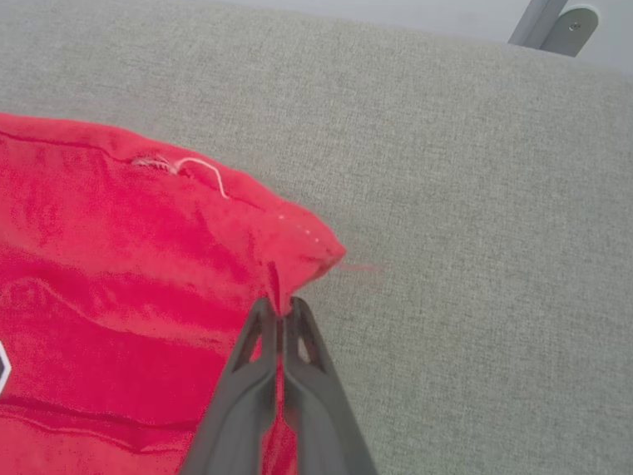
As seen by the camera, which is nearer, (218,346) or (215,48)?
(218,346)

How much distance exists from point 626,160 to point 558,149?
4.2 centimetres

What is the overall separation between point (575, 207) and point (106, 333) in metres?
0.25

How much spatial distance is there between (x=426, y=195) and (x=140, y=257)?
0.493 ft

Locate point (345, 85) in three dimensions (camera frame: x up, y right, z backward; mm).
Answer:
(96, 18, -261)

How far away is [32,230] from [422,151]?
8.20 inches

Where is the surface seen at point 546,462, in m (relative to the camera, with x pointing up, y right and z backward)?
(-0.096, 0.097, -0.183)

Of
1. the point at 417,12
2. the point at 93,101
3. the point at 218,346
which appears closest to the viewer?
the point at 218,346

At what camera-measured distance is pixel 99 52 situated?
25.5cm

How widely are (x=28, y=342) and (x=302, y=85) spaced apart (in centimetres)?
20.5

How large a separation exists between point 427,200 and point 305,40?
0.459 feet

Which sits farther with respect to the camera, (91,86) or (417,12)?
(417,12)

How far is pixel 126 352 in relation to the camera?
0.558 feet

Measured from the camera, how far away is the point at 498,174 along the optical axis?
0.24 m

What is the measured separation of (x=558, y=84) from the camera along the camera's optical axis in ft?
0.92

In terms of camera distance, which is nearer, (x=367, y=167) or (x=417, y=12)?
(x=367, y=167)

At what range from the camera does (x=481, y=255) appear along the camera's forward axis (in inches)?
8.57

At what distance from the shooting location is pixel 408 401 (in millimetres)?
186

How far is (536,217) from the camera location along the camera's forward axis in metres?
0.23

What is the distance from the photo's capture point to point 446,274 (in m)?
0.21

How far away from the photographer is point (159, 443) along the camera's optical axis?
6.15 inches

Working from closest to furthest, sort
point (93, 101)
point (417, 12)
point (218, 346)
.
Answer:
1. point (218, 346)
2. point (93, 101)
3. point (417, 12)

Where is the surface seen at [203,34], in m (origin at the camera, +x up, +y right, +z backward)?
(0.138, -0.077, -0.271)
